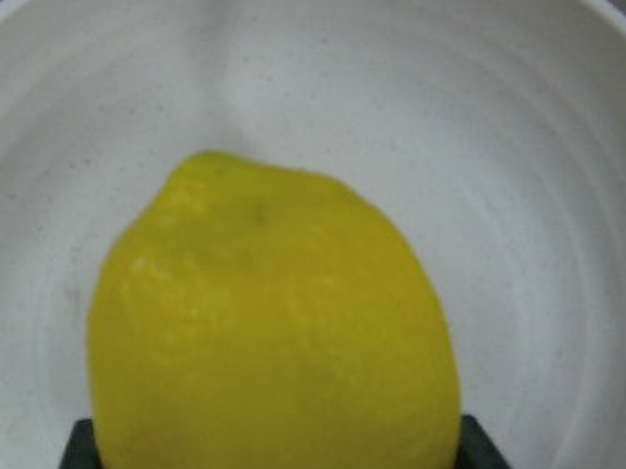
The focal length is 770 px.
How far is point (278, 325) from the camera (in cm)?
12.7
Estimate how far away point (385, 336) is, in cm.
13.1
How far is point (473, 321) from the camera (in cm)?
18.3
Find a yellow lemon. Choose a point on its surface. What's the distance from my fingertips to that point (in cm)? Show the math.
Where the fingertips would meet: at (273, 453), depth ≈ 16.0 cm
Yellow lemon: at (277, 406), depth ≈ 12.6 cm
Forward = object depth - fingertip depth = 12.6 - 16.0 = -3.4 cm
Right of the fingertips ≈ -0.2 cm
Down from the fingertips ≈ -2.0 cm
Straight-line distance = sqrt(forward^2 + right^2 + down^2) = sqrt((-3.4)^2 + (-0.2)^2 + (-2.0)^2) = 3.9 cm
